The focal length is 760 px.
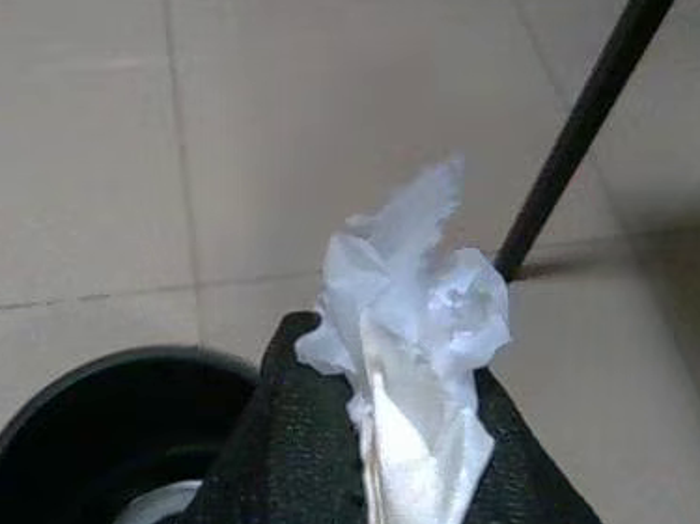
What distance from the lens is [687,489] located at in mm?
768

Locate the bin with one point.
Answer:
[83,519]

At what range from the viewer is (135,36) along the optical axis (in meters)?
1.000

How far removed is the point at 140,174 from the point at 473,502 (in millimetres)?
873

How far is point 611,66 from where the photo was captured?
0.590 m

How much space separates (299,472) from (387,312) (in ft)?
0.068

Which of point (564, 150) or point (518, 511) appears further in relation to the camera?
point (564, 150)

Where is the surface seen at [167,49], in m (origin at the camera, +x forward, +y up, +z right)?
(0.993, 0.280, -0.242)

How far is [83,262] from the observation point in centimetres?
82.3

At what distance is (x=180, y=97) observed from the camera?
95.2 centimetres

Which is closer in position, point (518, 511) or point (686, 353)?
point (518, 511)

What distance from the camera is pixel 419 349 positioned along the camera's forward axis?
7.2 centimetres

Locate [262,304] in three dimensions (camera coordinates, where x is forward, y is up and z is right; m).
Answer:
(0.817, -0.047, -0.096)

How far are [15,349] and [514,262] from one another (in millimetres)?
537

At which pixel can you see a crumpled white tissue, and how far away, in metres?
(409, 306), 0.076 metres

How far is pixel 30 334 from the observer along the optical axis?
2.547 ft

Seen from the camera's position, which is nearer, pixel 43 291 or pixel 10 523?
pixel 10 523

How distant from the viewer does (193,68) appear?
98.0 cm
